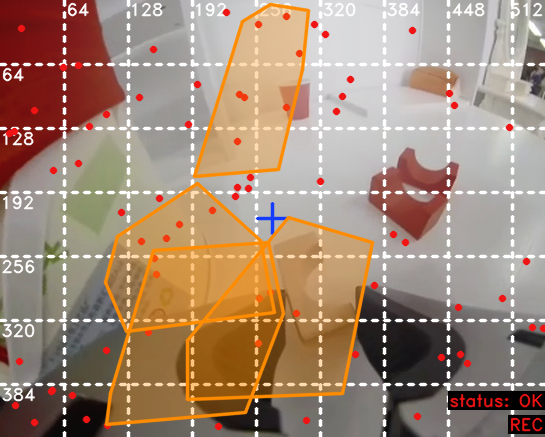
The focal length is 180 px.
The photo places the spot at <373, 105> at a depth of 11.9 inches.
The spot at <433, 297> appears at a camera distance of 3.4 inches.
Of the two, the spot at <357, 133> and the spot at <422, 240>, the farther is the spot at <357, 133>.
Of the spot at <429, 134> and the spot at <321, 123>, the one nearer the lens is the spot at <429, 134>.
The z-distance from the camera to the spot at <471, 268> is 3.4 inches.
